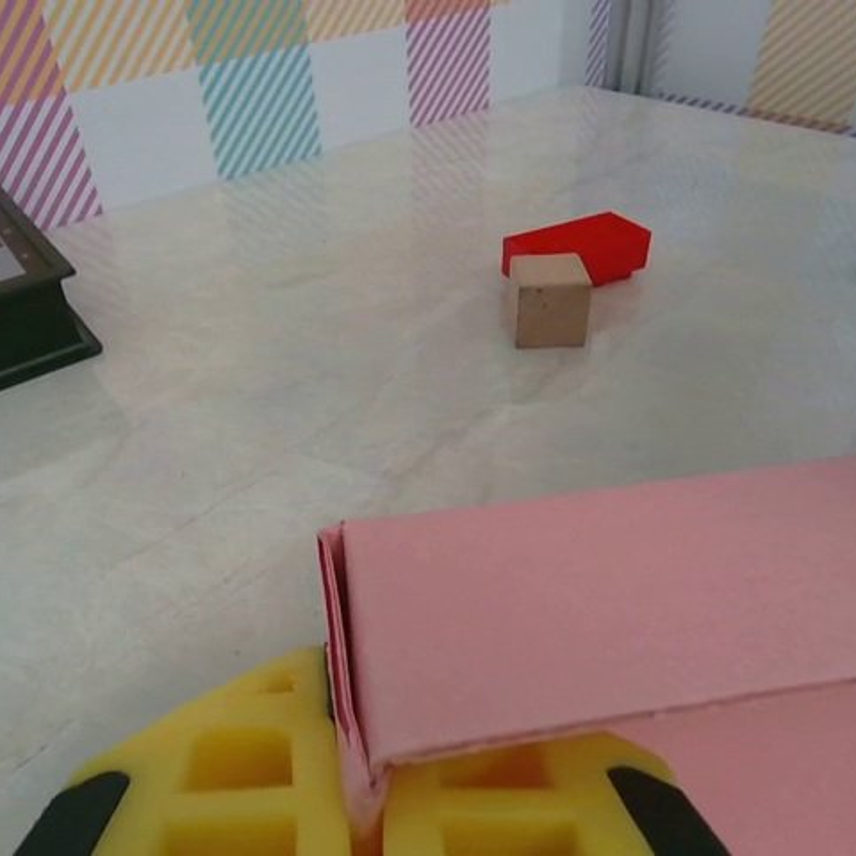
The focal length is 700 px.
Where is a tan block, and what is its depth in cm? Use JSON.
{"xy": [550, 286], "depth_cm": 28.4}
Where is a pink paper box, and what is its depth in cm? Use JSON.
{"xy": [719, 605], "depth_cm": 7.4}
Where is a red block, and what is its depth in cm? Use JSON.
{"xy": [612, 245], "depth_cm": 32.8}
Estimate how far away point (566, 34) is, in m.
0.632
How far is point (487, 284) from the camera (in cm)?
35.3
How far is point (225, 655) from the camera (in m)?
0.193
